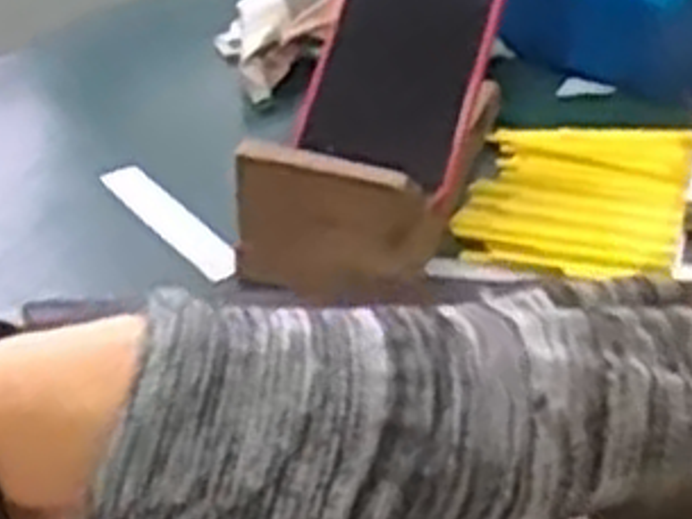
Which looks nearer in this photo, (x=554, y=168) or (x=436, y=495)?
(x=436, y=495)

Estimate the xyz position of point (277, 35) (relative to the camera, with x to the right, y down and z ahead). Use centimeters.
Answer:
(-3.8, -12.4, 82.8)

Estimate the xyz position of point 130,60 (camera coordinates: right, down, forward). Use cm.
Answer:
(-12.6, -11.7, 88.0)

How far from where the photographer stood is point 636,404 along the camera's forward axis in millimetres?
273

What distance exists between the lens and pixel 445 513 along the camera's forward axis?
26.6 cm

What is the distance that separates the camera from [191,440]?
27.0 cm

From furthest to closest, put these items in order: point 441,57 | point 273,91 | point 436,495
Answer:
point 273,91 > point 441,57 > point 436,495

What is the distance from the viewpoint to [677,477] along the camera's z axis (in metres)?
0.27

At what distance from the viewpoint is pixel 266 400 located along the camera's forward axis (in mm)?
273

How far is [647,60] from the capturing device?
84.2 centimetres

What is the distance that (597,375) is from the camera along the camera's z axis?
0.902 ft

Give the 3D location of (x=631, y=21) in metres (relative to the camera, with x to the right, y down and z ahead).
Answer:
(0.160, -0.134, 0.833)

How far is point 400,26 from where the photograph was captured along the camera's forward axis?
2.427ft

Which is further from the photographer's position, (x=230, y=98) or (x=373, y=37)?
(x=230, y=98)

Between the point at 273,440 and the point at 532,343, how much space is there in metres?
0.05

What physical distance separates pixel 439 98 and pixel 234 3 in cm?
20.8

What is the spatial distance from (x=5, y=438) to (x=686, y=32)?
62.9 centimetres

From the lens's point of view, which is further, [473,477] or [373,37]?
[373,37]

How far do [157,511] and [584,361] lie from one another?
8.3 centimetres

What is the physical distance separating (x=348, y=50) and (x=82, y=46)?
0.20 metres

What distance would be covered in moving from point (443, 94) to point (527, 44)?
16.1cm

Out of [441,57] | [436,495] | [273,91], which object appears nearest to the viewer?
[436,495]

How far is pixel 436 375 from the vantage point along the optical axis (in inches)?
10.91
